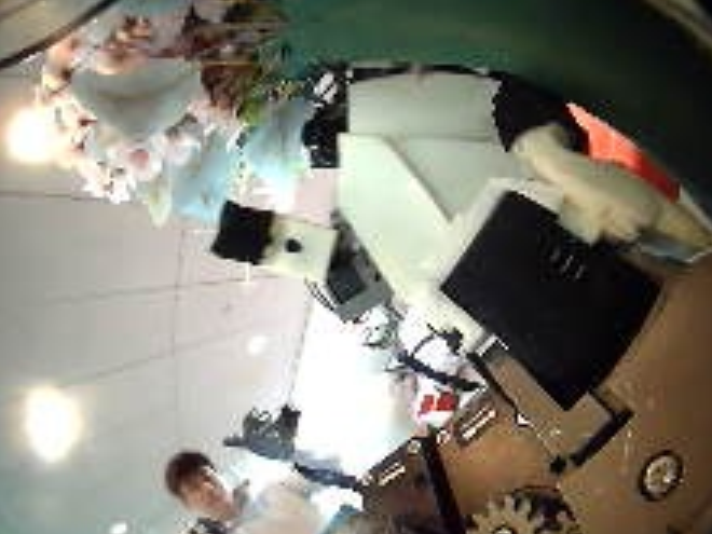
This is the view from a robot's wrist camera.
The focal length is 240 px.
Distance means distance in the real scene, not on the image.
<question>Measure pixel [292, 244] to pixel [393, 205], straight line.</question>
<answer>5.0 centimetres</answer>
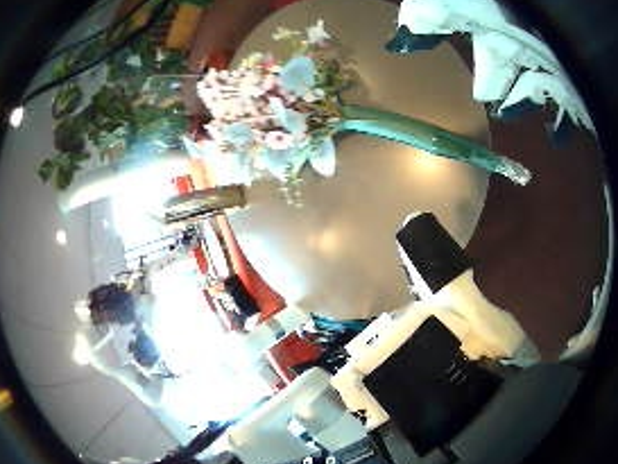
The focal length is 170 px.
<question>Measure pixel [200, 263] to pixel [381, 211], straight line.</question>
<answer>414.2 centimetres</answer>
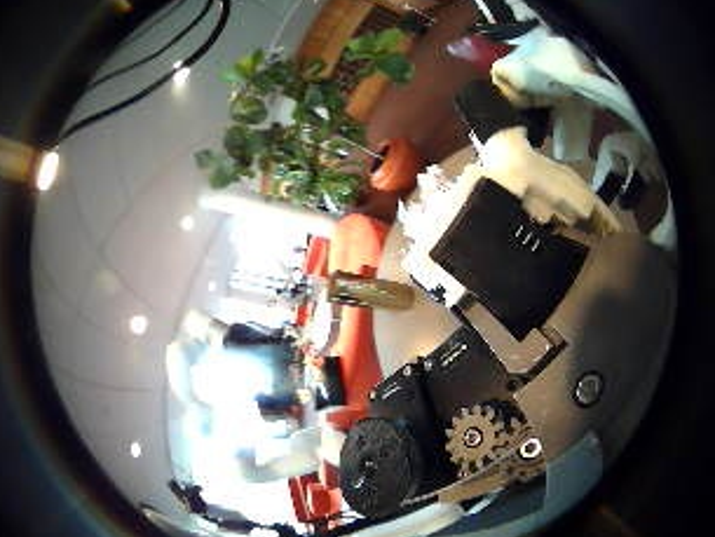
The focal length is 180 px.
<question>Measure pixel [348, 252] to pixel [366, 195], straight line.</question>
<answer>148.9 centimetres</answer>
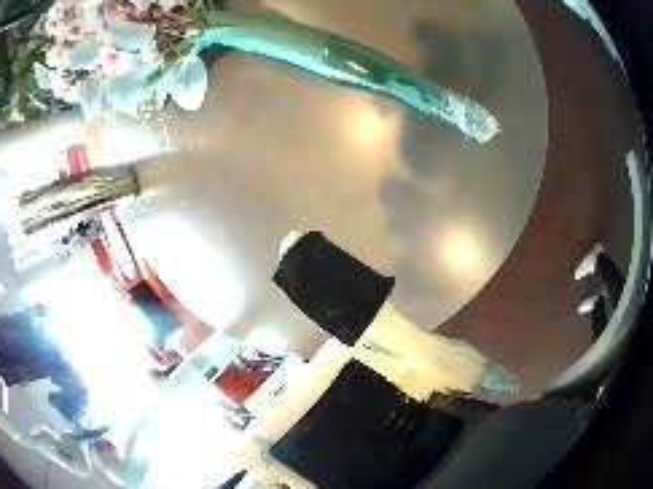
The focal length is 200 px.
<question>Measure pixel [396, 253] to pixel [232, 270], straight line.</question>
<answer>24.3 centimetres</answer>
